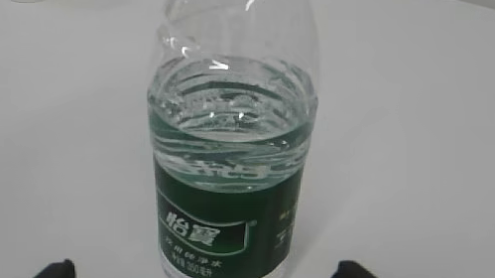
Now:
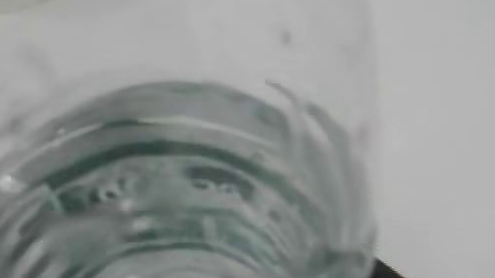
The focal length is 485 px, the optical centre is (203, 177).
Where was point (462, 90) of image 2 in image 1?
[371, 71]
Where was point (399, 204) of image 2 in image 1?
[329, 138]
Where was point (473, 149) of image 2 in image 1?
[375, 107]
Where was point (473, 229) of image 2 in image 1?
[370, 151]
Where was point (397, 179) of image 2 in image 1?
[328, 124]
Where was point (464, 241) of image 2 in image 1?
[365, 157]
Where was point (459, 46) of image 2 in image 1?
[372, 41]
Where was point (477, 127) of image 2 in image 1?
[378, 94]
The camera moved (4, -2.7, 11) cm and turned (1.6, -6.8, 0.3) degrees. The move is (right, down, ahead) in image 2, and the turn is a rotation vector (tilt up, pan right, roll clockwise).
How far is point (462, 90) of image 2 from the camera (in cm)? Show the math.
In image 1: (371, 71)
Lens distortion: small
Without the rotation = (371, 71) rotated by (-1.6, 6.8, -0.3) degrees = (437, 79)
Disparity in x = 437 - 462 = -25 px
Pixels from centre = 437 - 203 = 234 px
Depth = (focal length * move right - pixels from centre * move ahead) / disparity = (485 * 4 - 234 * 11) / (-25) = (1940 - 2574) / (-25) = -634 / (-25) = 25.4 cm
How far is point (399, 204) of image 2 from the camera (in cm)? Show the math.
In image 1: (329, 138)
Lens distortion: small
Without the rotation = (329, 138) rotated by (-1.6, 6.8, -0.3) degrees = (392, 150)
Disparity in y = 150 - 204 = -54 px
Pixels from centre = 150 - 177 = -27 px
Depth = (focal length * move down - pixels from centre * move ahead) / disparity = (485 * (-2.7) - (-27) * 11) / (-54) = (-1309.5 - (-297)) / (-54) = -1012.5 / (-54) = 18.8 cm
